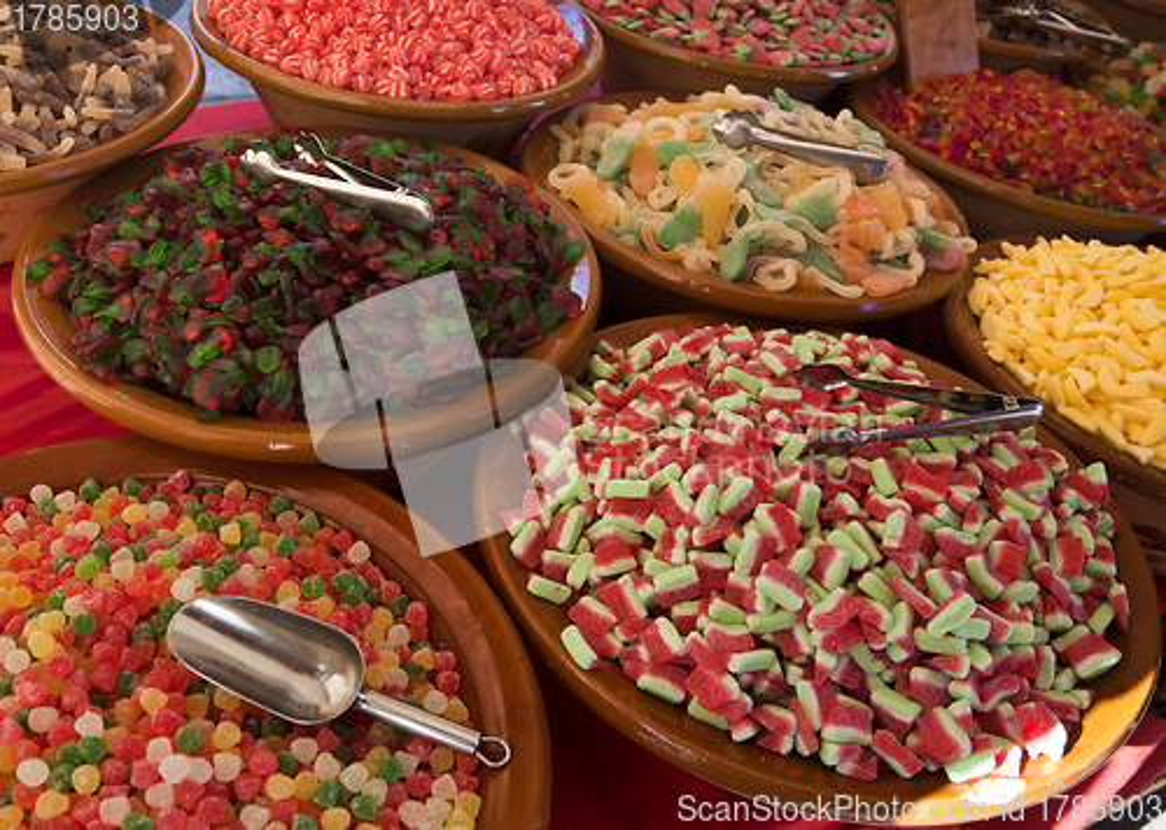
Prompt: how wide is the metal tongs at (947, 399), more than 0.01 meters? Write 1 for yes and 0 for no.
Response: 1

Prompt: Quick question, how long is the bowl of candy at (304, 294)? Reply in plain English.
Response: 0.389 meters.

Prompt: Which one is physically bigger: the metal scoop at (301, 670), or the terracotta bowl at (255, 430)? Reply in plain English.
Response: It's the terracotta bowl.

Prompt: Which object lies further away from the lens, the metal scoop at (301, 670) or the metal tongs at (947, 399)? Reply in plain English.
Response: The metal tongs, I'd say.

